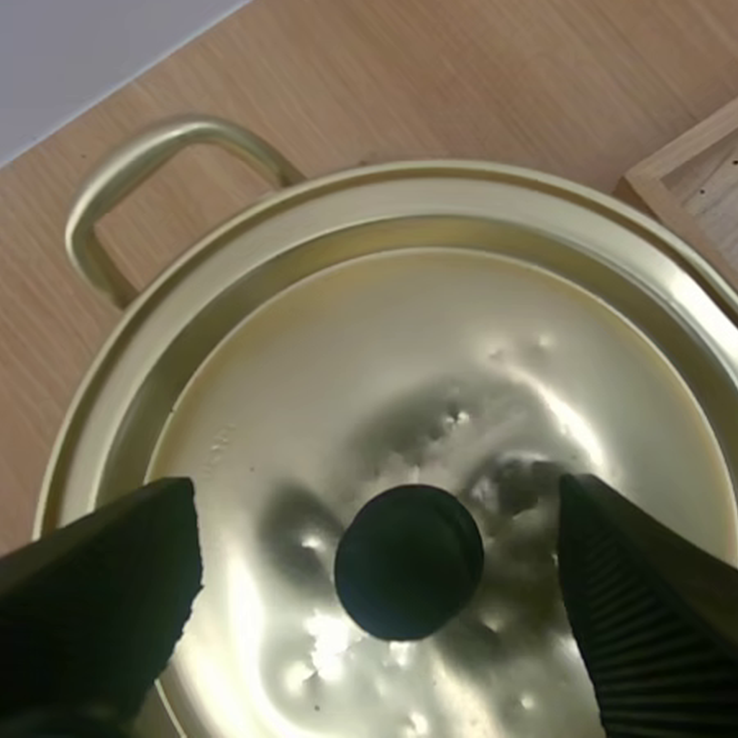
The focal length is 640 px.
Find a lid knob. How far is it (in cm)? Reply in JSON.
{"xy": [409, 563], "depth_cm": 10.9}
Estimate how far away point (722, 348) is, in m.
0.14
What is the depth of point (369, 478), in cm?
13.4
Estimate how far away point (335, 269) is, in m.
0.15
